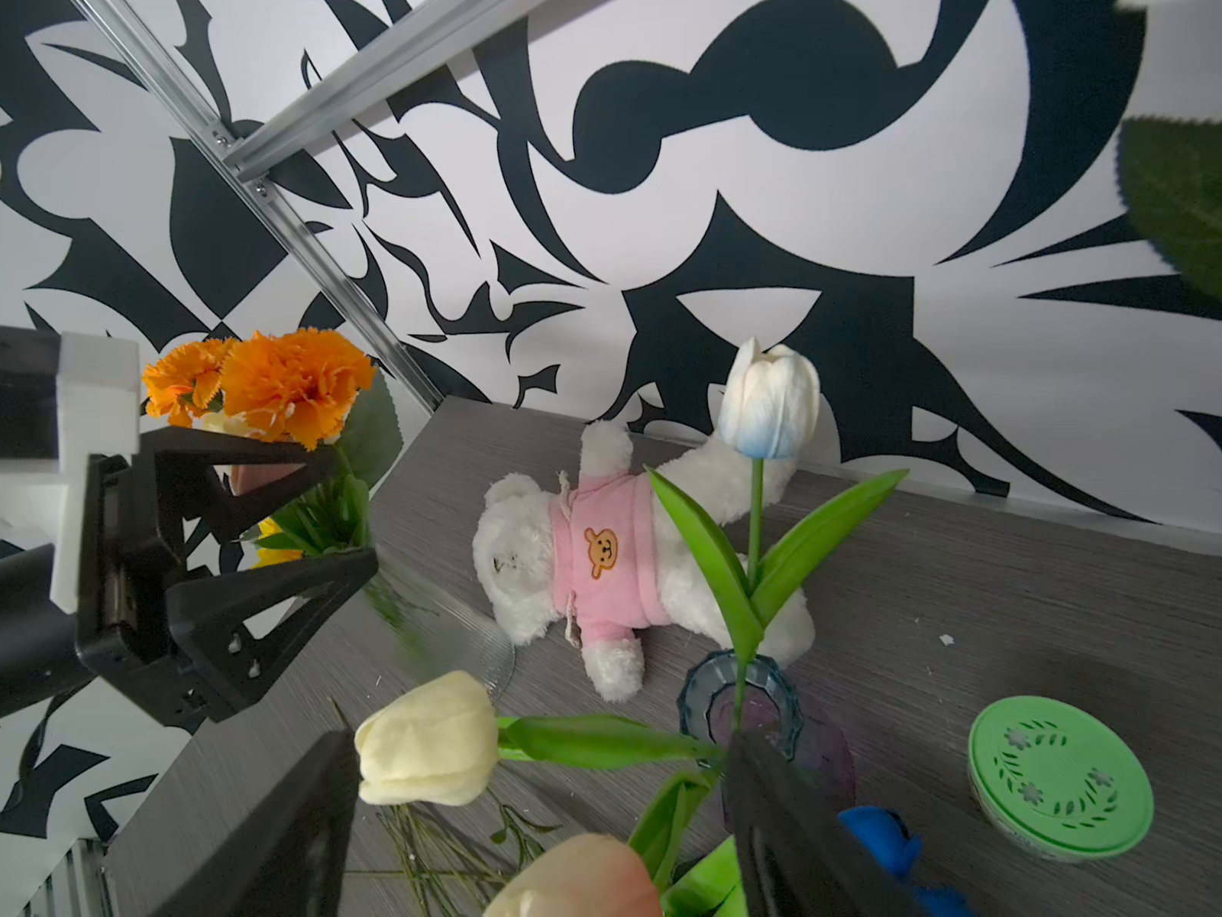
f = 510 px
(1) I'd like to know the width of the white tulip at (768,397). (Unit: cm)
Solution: 3.7 cm
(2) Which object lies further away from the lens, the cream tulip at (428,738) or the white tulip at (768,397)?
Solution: the white tulip
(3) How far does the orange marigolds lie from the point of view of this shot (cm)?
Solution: 26.1 cm
